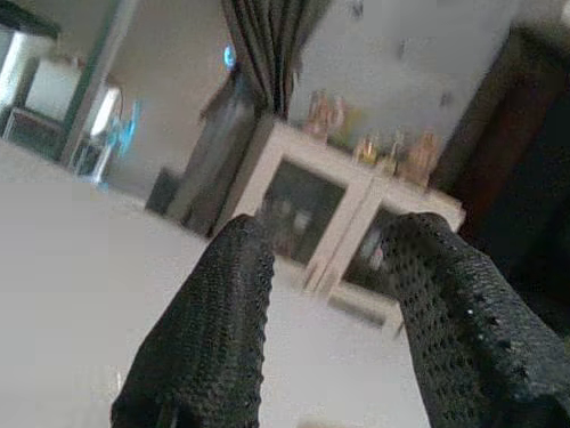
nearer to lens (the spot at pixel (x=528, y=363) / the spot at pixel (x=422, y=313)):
The spot at pixel (x=528, y=363)
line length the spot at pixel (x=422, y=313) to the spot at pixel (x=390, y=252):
2.1 cm
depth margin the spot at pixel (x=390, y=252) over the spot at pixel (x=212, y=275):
2.7 cm
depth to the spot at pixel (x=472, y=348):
6.3 cm
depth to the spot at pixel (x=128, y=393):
6.4 cm
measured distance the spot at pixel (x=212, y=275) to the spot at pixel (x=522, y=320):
4.6 cm
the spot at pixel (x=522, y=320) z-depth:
6.5 cm
